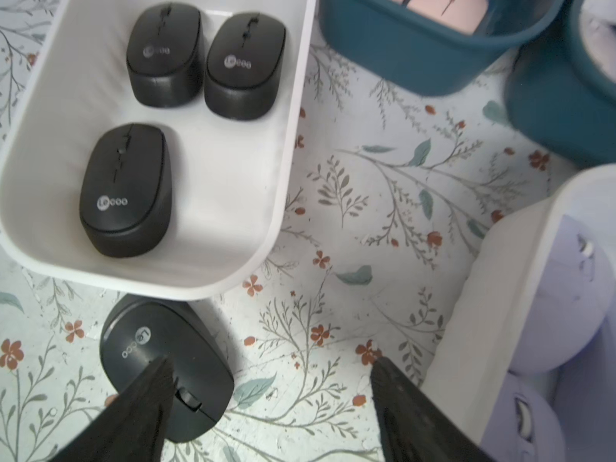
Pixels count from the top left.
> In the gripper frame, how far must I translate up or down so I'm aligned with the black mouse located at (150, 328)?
3.6 centimeters down
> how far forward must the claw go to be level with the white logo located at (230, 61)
17.1 centimeters
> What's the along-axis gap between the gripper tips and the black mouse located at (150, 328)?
5.4 centimeters
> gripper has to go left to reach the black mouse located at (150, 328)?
yes
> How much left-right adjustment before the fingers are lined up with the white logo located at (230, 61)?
3.4 centimeters to the left
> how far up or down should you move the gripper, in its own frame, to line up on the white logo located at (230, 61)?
10.5 centimeters up
